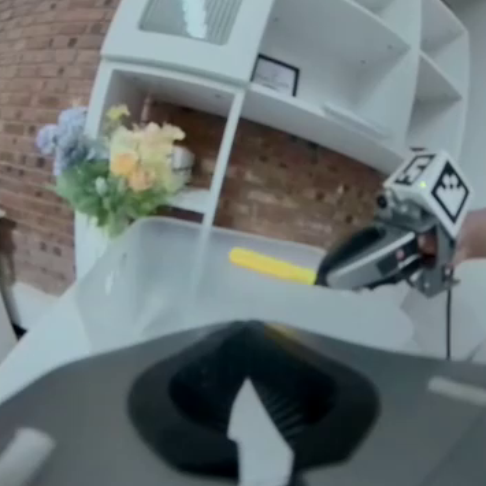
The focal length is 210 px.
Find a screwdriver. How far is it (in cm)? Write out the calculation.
Pixel: (273, 266)
Opposite edges: (229, 253), (315, 279)
Apparent size = √((315 − 229)² + (279 − 253)²) = 90 px
True size ≈ 9.8 cm
Distance = focal length × true size ÷ apparent size = 210 × 9.8 ÷ 90 = 22.9 cm
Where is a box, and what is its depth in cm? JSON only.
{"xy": [132, 266], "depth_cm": 28.8}
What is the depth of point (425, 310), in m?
0.737
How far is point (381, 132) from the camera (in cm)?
39.6
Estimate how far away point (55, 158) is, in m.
0.279
